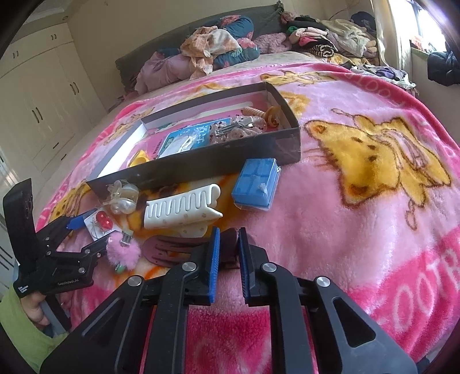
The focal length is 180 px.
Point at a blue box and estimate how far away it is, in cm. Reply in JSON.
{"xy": [254, 188], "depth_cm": 13.8}
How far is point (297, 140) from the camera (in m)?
0.155
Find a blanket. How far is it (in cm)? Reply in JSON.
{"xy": [366, 213], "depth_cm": 10.6}
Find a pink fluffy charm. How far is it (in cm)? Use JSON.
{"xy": [123, 249], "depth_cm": 13.3}
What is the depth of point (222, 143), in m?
0.160
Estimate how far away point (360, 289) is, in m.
0.073
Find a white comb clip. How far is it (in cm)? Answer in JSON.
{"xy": [187, 213], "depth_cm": 13.9}
